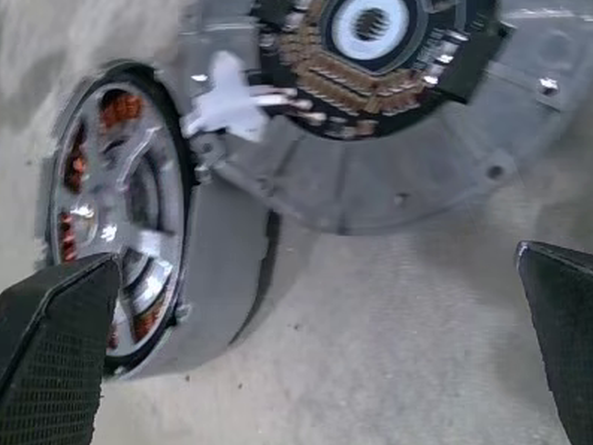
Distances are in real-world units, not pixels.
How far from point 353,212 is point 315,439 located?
0.068 m

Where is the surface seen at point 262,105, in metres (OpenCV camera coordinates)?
(-0.008, -0.028, 0.141)

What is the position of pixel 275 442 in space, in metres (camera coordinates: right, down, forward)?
(-0.006, 0.064, 0.173)

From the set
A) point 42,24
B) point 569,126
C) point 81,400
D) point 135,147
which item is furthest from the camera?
point 42,24

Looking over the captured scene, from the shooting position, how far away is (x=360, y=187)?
0.133m

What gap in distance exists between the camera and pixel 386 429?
146 millimetres

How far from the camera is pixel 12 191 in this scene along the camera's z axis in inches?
12.36

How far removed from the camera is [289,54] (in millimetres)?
140

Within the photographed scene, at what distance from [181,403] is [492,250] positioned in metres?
0.127

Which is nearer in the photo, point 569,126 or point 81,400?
point 81,400

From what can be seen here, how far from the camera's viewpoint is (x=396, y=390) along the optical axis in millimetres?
144

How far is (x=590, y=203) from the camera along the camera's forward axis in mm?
112

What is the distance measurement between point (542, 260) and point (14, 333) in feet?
0.251

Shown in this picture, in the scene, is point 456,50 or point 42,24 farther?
point 42,24

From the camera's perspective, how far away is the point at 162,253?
0.513 ft

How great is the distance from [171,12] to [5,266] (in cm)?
18.8

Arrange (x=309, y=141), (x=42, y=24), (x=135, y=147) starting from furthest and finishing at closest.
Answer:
(x=42, y=24), (x=135, y=147), (x=309, y=141)

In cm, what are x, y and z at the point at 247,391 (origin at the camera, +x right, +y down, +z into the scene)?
(-1.5, 5.2, 18.1)

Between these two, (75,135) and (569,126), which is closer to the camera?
(569,126)

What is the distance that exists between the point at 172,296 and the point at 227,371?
0.143 ft

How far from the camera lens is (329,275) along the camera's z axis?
0.157m

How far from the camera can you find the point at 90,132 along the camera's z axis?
0.588 feet

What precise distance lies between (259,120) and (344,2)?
33 millimetres
